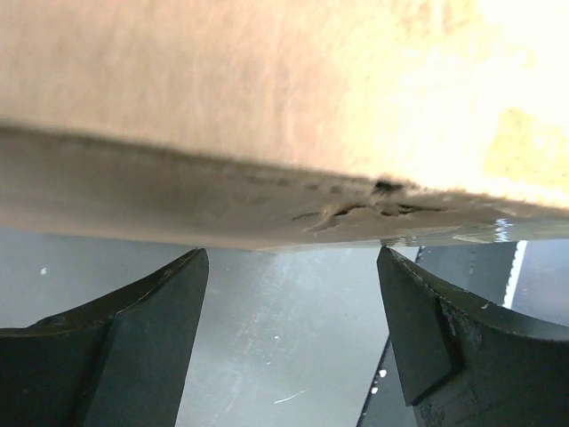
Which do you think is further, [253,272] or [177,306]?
[253,272]

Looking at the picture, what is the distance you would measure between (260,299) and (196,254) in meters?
0.170

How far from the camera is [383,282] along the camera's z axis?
144 mm

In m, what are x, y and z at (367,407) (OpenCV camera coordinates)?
(0.071, 0.175, 0.310)

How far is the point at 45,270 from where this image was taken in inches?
9.81

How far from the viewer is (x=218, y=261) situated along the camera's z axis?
0.953 ft

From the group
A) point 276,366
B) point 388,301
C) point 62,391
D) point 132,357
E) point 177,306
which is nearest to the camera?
point 62,391

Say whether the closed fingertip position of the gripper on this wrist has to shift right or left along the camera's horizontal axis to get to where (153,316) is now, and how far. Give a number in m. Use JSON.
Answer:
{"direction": "left", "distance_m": 0.038}

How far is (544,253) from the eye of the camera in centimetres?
41.3

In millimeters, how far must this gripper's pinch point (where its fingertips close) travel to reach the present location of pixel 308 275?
170

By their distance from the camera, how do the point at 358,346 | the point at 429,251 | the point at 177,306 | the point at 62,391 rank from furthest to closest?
the point at 429,251
the point at 358,346
the point at 177,306
the point at 62,391

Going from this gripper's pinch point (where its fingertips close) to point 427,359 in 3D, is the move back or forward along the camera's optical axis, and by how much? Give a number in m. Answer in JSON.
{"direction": "back", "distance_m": 0.053}

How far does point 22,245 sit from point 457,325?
0.285 m

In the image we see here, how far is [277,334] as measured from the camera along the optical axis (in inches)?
11.67

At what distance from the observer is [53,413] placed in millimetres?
61

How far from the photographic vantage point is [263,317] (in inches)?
11.61

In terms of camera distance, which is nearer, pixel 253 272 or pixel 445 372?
pixel 445 372

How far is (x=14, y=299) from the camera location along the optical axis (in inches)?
9.45

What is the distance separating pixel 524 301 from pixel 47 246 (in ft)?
1.539

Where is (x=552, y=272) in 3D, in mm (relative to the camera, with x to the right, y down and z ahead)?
(316, 70, 411)

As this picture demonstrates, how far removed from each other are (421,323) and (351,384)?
0.801 ft

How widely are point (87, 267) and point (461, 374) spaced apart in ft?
0.862

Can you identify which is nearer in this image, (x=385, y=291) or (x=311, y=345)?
(x=385, y=291)

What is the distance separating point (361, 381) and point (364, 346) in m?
0.030

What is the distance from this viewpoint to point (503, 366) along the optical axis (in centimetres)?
6.1

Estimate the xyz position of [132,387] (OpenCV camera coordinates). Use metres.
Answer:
(-0.038, 0.042, 0.083)

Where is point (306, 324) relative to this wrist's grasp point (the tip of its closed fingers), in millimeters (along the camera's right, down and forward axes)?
(14, 78, 157)
